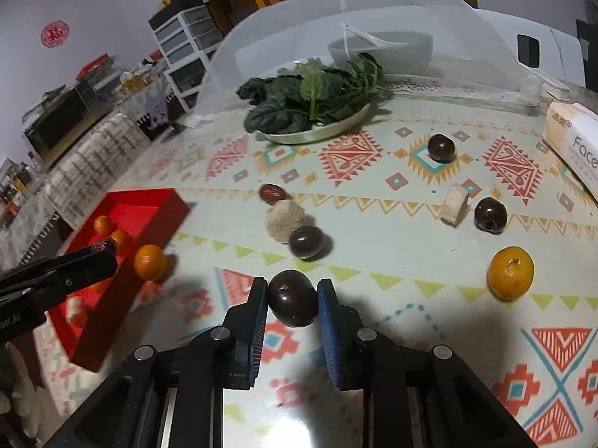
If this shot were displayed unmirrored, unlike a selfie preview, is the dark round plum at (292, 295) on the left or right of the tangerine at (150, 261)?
right
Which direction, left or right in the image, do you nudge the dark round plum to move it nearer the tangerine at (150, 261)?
left
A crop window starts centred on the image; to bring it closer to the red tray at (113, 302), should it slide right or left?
left
